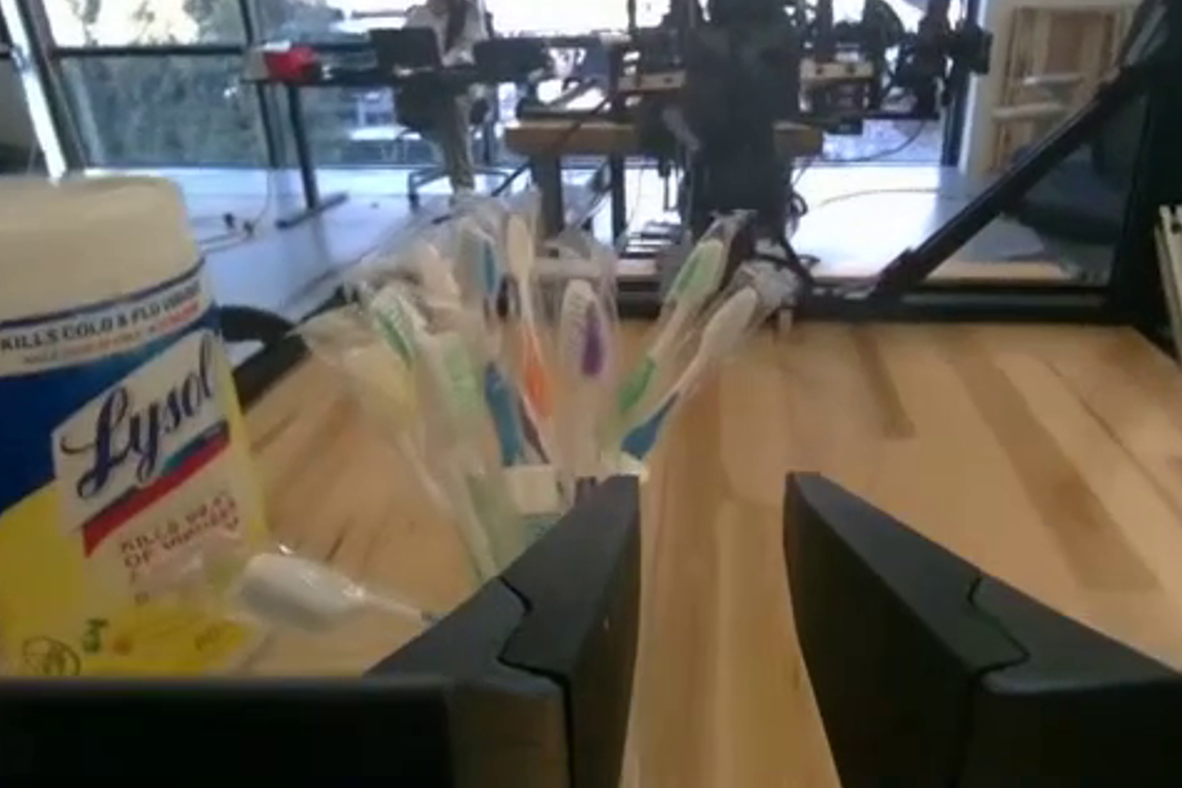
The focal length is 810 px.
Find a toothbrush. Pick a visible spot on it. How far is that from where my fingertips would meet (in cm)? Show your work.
Where the fingertips would meet: pixel (720, 495), depth ≈ 11.0 cm
Toothbrush: pixel (731, 320), depth ≈ 34.3 cm
Ahead = object depth - fingertip depth = 34.3 - 11.0 = 23.3 cm
Right of the fingertips ≈ 2.6 cm
Down from the fingertips ≈ -3.3 cm
Total distance = √(ahead² + right² + down²) = √(23.3² + 2.6² + (-3.3)²) = 23.7 cm
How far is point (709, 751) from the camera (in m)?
0.318
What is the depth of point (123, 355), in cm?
29.0
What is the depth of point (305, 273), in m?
3.607
